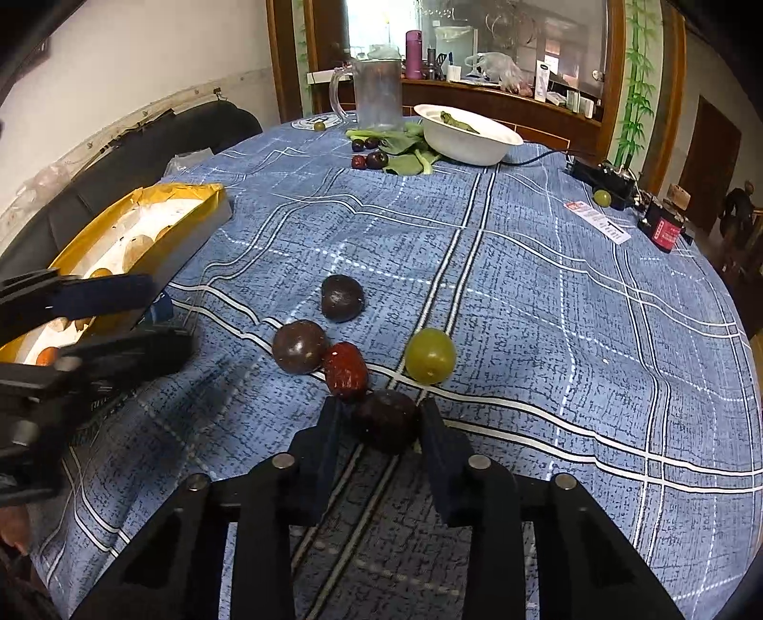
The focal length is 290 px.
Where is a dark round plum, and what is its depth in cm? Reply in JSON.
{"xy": [385, 422], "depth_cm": 11.0}
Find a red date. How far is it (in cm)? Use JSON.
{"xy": [345, 369], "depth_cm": 12.7}
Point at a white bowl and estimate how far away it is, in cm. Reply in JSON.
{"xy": [486, 147], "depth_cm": 28.9}
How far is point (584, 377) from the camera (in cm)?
12.7
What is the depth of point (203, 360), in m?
0.144
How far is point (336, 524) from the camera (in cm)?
9.7
